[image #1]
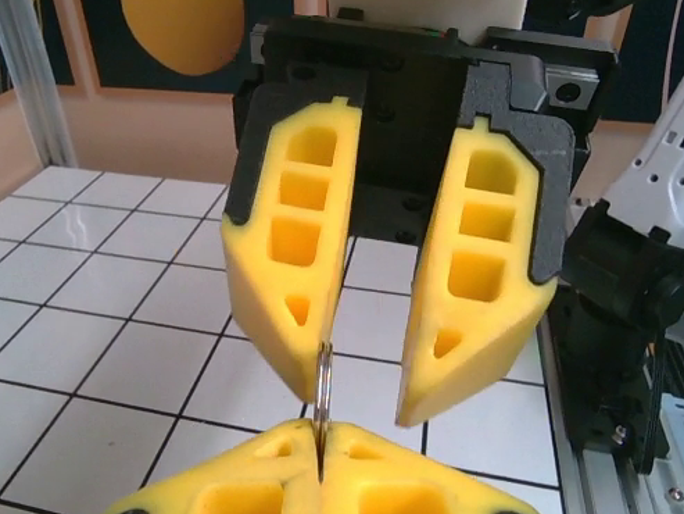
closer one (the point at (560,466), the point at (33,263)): point at (560,466)
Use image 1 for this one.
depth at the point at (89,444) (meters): 0.425
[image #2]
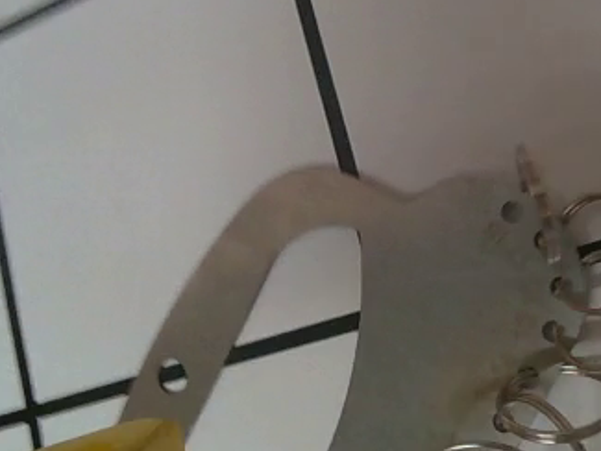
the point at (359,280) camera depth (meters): 0.158
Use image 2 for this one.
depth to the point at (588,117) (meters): 0.136
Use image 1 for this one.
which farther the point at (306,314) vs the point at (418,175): point at (418,175)
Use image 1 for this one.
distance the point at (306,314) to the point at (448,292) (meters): 0.029
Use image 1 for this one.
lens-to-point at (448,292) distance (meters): 0.110
